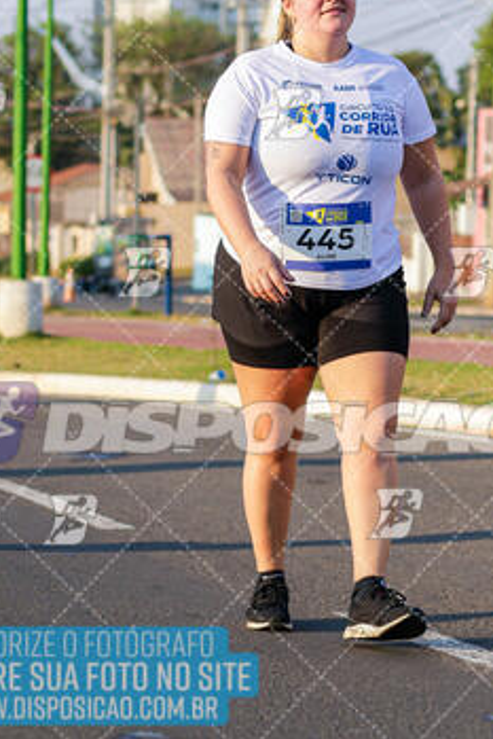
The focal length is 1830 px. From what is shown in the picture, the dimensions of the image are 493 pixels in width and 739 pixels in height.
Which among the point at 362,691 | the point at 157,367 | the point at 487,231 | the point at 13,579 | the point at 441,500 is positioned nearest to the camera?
the point at 362,691

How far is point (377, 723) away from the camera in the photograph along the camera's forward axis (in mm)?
4367

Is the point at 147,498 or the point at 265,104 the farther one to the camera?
the point at 147,498

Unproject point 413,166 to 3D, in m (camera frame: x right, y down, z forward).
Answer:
(0.51, -0.62, 5.54)

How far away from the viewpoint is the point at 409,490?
8679 mm

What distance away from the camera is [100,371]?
53.1ft

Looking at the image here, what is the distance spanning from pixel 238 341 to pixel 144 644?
3.02 ft

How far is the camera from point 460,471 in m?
9.45

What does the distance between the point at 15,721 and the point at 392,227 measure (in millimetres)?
1835

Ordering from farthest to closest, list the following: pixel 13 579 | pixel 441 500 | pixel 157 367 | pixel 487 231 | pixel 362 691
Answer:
pixel 487 231 > pixel 157 367 > pixel 441 500 > pixel 13 579 > pixel 362 691

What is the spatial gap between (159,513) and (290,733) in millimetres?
3712

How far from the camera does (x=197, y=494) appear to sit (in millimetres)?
8530

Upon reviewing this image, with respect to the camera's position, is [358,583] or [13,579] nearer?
[358,583]

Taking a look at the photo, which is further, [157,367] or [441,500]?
[157,367]

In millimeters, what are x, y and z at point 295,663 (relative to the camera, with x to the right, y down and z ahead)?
(133, 799, 5003)

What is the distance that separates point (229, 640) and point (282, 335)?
893 millimetres

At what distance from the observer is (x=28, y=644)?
524 cm

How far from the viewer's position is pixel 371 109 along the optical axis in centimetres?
523

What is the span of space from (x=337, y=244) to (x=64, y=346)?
14.1 m

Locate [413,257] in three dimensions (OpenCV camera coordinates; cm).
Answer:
(389, -261, 4255)

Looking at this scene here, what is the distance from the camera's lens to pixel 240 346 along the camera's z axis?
542cm

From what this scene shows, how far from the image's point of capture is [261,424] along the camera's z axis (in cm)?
541

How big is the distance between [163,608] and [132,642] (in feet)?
1.71
